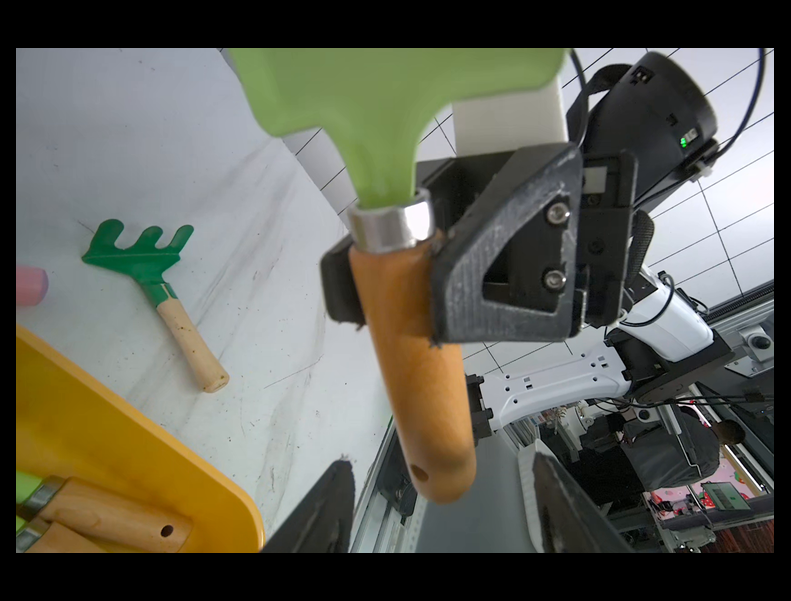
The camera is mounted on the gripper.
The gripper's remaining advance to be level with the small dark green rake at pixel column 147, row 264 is 20 cm.
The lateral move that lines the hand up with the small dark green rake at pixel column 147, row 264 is 26 cm to the left.
